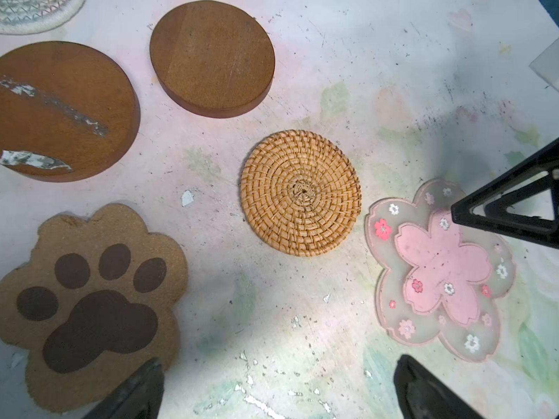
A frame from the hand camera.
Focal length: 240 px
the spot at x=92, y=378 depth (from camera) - 142mm
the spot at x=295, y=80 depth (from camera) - 239mm
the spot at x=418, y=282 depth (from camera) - 206mm
